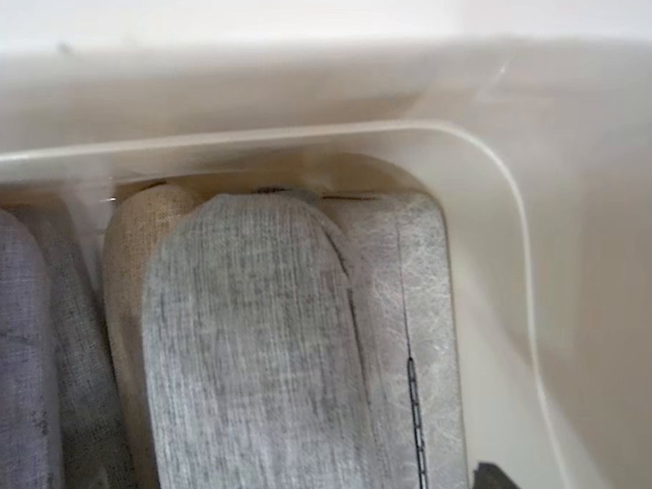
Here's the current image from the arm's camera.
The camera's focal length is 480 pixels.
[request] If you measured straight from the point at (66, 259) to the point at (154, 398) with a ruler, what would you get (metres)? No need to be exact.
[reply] approx 0.10 metres
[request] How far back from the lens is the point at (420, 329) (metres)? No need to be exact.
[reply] That's 0.15 metres.
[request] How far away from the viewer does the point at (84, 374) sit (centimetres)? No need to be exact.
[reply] 18 centimetres, roughly.
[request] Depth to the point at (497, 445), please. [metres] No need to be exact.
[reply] Roughly 0.14 metres from the viewpoint.
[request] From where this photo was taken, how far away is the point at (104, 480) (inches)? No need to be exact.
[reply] Depth: 4 inches.
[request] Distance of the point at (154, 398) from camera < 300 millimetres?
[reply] yes
